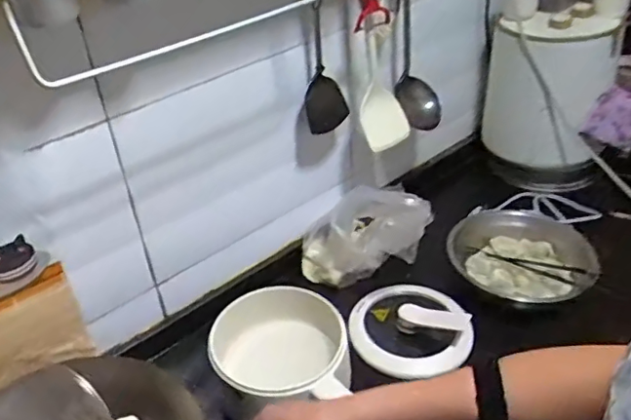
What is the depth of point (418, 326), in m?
0.93
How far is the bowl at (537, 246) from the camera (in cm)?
105.1
